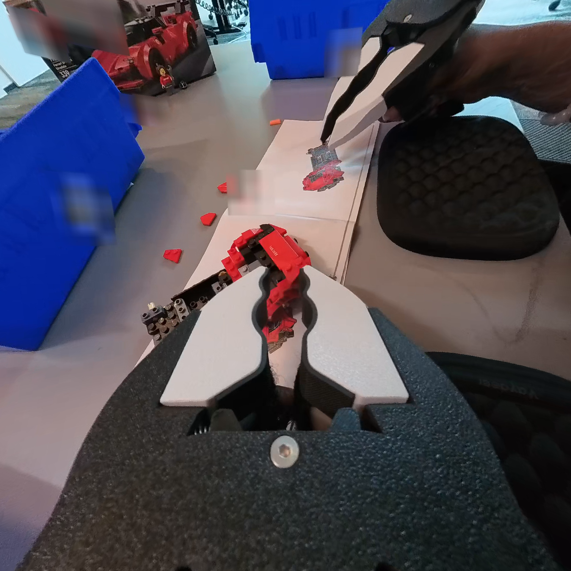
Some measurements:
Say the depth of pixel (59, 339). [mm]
199 mm

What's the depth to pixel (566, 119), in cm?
22.5 cm

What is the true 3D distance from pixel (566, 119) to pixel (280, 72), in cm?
38.9 cm

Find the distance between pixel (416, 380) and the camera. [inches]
2.7 in

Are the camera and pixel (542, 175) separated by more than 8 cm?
yep

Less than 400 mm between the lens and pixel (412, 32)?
yep

